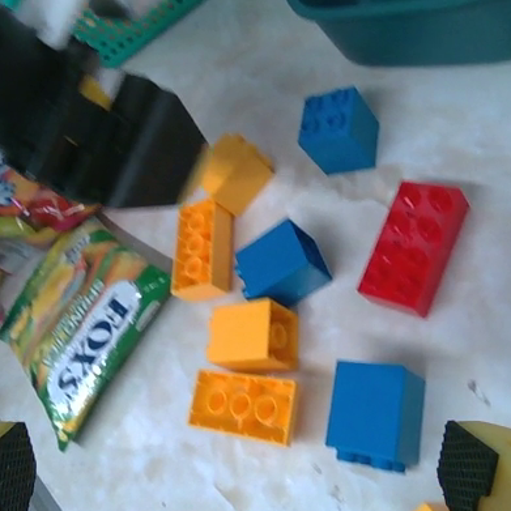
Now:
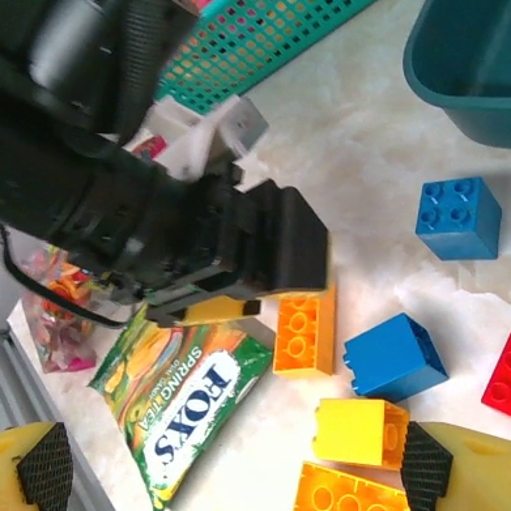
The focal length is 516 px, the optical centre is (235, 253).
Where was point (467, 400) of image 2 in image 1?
[347, 294]
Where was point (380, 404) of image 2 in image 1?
[267, 303]
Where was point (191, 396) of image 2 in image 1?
[93, 327]
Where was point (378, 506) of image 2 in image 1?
[266, 398]
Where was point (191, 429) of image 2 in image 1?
[93, 358]
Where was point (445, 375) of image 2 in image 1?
[328, 276]
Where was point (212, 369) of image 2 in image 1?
[113, 298]
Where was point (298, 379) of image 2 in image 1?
[198, 301]
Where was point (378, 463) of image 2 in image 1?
[264, 357]
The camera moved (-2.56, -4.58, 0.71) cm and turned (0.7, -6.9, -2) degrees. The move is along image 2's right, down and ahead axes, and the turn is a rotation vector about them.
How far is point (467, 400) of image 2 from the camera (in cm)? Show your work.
In image 1: (347, 294)
Lens distortion: small
With the camera's turn undone = (347, 294) rotated by (-0.7, 6.9, 2) degrees = (413, 307)
Disparity in y = 307 − 400 = -93 px
Pixels from centre = 307 − 253 = 54 px
Depth = (focal length × move down − pixels from centre × move ahead) / disparity = (516 × (-4.58) − 54 × 0.71) / (-93) = (-2363.28 − 38.34) / (-93) = -2401.62 / (-93) = 25.8 cm
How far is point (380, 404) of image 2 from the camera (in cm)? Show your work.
In image 1: (267, 303)
Lens distortion: small
With the camera's turn undone = (267, 303) rotated by (-0.7, 6.9, 2) degrees = (328, 312)
Disparity in y = 312 − 404 = -92 px
Pixels from centre = 312 − 253 = 59 px
Depth = (focal length × move down − pixels from centre × move ahead) / disparity = (516 × (-4.58) − 59 × 0.71) / (-92) = (-2363.28 − 41.89) / (-92) = -2405.17 / (-92) = 26.1 cm
